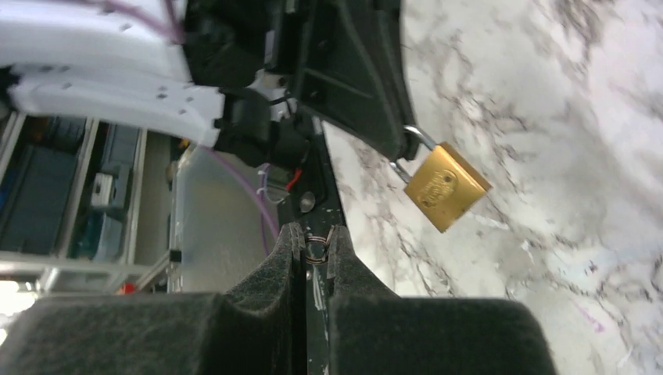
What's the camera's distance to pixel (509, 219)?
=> 28.6 cm.
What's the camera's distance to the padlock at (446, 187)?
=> 16.2 cm.
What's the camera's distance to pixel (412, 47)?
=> 41.5 cm.
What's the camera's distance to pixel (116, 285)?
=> 200.5 cm.
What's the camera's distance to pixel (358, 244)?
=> 40.5 cm.
